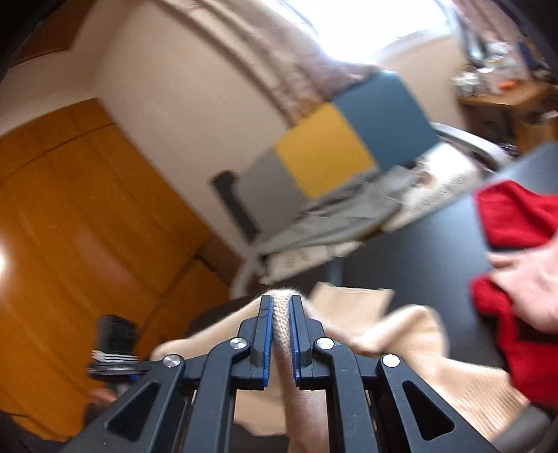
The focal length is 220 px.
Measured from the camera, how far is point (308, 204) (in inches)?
42.17

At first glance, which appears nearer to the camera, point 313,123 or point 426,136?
point 426,136

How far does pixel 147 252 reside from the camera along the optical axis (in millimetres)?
1190

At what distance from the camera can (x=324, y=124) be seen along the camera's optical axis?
91.3cm

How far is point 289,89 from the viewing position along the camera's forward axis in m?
0.934

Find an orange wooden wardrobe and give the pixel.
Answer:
[87,216]

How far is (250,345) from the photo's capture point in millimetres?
79

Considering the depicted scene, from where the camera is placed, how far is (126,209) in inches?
46.33

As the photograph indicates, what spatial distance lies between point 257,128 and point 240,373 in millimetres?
1398

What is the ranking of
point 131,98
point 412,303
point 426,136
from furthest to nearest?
point 131,98 → point 426,136 → point 412,303

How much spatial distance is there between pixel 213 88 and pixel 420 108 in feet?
4.014

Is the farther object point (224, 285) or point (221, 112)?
point (224, 285)

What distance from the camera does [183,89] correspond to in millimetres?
1100

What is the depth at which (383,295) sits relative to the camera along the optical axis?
395mm

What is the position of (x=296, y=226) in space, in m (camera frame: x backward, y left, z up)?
(-1.051, -0.091, 0.087)

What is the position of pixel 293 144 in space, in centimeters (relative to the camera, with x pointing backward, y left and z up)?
(-102.1, -7.8, 51.2)

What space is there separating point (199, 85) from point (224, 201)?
0.864m

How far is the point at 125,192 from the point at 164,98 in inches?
29.88

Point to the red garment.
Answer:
(516, 216)
